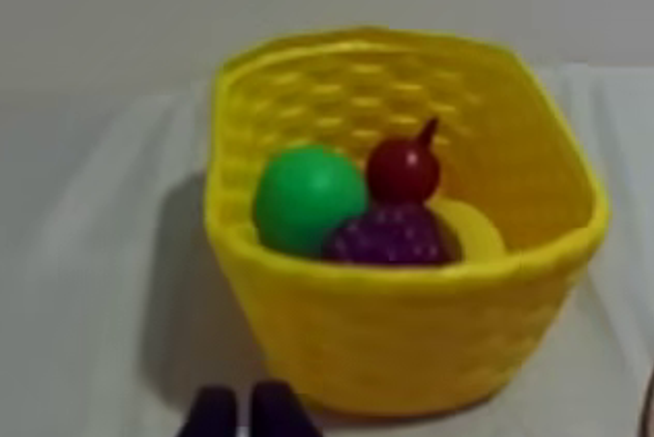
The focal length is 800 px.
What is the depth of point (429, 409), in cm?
36.9
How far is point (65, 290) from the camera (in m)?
0.500
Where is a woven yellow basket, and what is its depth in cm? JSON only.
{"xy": [398, 348], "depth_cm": 33.5}
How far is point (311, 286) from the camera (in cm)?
31.8
